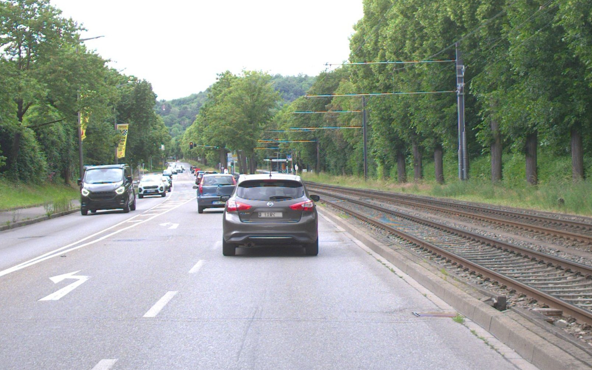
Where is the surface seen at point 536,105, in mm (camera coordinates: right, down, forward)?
(10677, -3497, 56030)

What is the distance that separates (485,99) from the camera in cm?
7468

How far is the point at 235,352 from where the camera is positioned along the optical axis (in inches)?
420

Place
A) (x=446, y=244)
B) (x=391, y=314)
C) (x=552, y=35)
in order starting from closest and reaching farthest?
(x=391, y=314), (x=446, y=244), (x=552, y=35)

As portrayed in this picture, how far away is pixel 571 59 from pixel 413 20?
82.0 feet

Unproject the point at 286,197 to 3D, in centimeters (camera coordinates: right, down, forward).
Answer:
(-16, 23, 2227)

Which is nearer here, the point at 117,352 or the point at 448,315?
the point at 117,352

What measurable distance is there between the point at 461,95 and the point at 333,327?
62.2 m

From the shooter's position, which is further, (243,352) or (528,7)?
(528,7)

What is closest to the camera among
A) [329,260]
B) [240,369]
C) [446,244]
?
[240,369]

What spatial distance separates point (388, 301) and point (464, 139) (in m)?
60.2

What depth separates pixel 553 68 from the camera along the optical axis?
51.0 metres

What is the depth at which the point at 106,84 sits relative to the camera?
235 ft

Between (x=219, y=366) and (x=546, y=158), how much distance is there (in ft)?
166

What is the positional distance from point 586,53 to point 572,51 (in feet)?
21.9

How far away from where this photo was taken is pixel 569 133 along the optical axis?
51076 mm

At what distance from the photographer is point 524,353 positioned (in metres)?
10.8

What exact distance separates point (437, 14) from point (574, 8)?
25.1 meters

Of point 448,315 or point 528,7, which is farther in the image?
point 528,7

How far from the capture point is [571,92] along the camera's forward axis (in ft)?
167

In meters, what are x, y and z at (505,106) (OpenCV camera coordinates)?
(10.74, -4.01, 64.85)

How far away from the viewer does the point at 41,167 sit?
75229mm

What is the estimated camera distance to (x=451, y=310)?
14065mm
